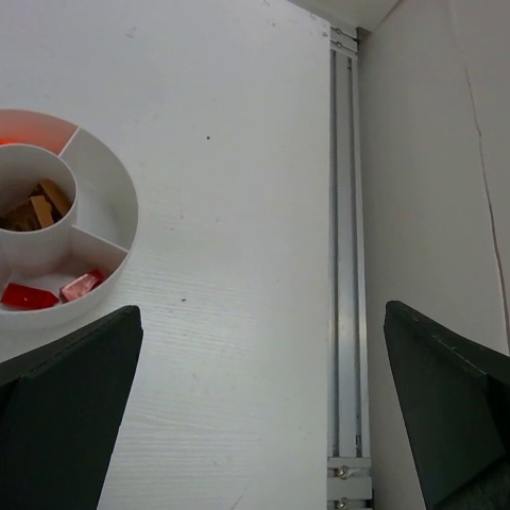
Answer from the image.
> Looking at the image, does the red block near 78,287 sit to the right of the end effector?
No
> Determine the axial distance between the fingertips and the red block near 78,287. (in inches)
4.3 inches
